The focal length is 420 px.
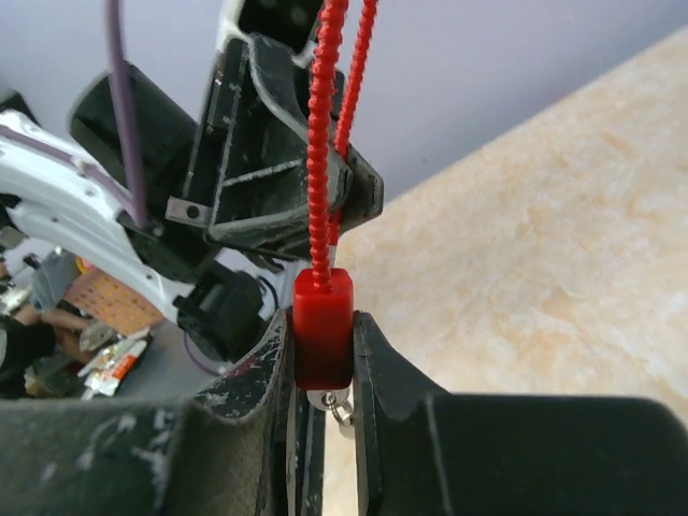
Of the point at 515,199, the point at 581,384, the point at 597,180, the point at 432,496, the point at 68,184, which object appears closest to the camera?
the point at 432,496

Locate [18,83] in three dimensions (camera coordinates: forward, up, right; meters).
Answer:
(0.630, 0.269, -0.491)

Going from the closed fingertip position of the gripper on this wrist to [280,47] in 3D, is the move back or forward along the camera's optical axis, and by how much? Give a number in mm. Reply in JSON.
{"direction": "forward", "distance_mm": 53}

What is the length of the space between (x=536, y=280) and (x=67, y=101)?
0.703m

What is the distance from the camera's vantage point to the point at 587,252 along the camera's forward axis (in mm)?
370

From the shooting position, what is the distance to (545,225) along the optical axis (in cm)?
42.3

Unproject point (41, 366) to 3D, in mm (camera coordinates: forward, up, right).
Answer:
(2828, -710, -2054)

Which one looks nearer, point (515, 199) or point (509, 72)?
point (515, 199)

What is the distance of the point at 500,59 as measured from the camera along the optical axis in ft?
1.980

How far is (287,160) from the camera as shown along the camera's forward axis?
0.169m

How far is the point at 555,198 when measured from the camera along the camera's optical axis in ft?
1.450

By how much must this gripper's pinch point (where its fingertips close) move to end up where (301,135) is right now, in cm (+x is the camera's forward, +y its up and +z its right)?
(0.7, 6.7, -1.2)

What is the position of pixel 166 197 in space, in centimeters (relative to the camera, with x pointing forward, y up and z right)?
(28.4, 4.3, -12.0)

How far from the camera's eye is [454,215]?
1.740 ft

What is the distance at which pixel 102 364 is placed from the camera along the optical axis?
31.16 inches

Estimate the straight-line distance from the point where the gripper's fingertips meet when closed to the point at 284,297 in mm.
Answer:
496

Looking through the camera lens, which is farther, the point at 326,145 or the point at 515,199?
the point at 515,199

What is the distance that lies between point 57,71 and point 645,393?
31.41 inches

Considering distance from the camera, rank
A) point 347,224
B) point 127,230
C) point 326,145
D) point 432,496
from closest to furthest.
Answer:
1. point 432,496
2. point 326,145
3. point 347,224
4. point 127,230

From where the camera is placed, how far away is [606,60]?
0.598m

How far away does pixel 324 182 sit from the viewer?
0.349 feet

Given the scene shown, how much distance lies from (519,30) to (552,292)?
417 millimetres

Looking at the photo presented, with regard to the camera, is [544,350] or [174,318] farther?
[174,318]

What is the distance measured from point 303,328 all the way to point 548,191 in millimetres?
420

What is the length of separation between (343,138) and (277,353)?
0.270 ft

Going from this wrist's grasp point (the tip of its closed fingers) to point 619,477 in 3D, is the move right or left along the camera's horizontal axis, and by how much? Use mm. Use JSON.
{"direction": "right", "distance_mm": 24}

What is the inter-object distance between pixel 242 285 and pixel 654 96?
498 mm
